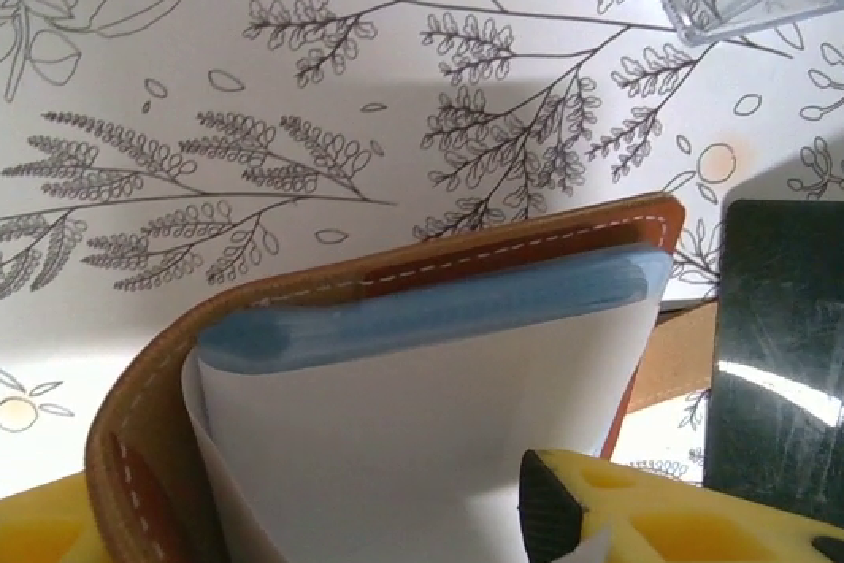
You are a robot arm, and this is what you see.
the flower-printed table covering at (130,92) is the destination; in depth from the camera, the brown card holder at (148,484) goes farther
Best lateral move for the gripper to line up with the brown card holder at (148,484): left.
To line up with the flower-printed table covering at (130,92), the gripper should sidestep left.
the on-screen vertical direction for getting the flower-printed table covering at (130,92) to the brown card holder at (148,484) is down
